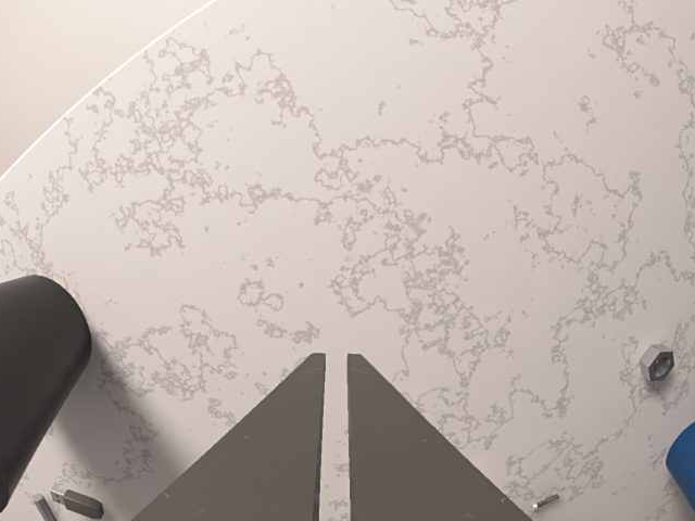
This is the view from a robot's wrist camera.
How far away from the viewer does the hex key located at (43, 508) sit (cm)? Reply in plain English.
The camera is separated from the hex key located at (43, 508) by 23.7 centimetres.
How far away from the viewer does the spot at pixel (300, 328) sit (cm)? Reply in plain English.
The camera is separated from the spot at pixel (300, 328) by 20.6 centimetres.
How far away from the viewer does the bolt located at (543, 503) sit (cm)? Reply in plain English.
The camera is separated from the bolt located at (543, 503) by 23.8 centimetres.
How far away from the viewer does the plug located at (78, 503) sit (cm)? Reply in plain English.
The camera is separated from the plug located at (78, 503) by 23.1 centimetres.
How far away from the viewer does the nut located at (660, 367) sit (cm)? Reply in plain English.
The camera is separated from the nut located at (660, 367) by 21.4 centimetres.
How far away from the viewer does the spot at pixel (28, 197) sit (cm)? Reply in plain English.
The camera is separated from the spot at pixel (28, 197) by 18.6 centimetres.
